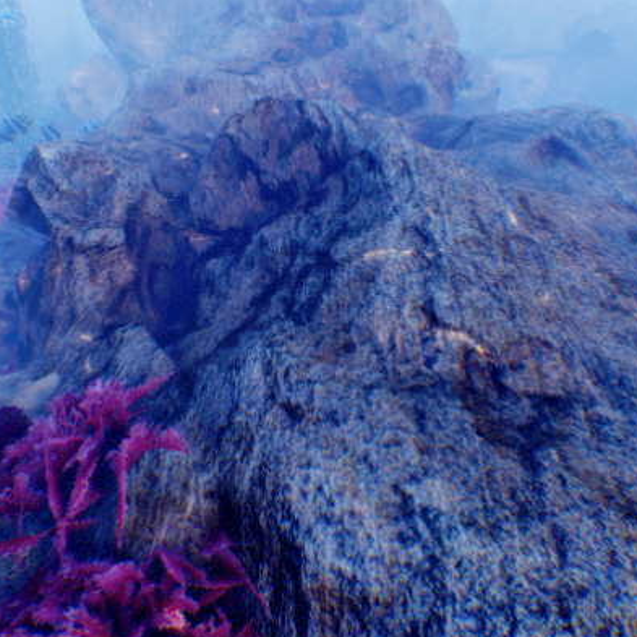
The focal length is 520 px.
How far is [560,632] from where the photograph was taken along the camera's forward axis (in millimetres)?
2500

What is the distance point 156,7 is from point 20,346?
14.6 metres

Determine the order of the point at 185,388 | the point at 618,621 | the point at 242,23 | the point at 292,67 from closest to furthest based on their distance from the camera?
the point at 618,621, the point at 185,388, the point at 292,67, the point at 242,23

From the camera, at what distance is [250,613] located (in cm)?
297

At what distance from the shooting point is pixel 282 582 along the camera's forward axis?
2.88 meters

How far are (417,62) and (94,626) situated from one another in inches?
398

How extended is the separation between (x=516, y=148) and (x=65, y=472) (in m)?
6.30

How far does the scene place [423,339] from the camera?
3690 mm

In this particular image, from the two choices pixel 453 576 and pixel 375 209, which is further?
pixel 375 209

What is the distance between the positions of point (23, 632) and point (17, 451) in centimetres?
125

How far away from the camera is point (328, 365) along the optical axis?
352 centimetres

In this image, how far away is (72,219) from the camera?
17.4 ft

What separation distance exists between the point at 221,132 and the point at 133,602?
17.1 feet

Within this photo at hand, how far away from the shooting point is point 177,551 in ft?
9.89

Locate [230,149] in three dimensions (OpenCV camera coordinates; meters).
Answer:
(-1.10, -2.12, 6.20)

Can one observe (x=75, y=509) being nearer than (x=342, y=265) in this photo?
Yes

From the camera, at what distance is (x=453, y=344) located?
370cm

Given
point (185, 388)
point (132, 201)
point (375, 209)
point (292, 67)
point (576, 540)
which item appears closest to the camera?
point (576, 540)

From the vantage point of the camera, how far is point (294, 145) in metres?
5.82

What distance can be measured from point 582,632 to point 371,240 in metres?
2.75

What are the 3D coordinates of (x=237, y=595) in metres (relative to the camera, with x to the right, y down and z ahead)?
(-0.47, 1.51, 3.06)

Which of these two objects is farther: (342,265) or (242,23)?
(242,23)

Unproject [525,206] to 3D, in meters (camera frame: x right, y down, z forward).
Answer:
(1.90, -1.06, 4.90)
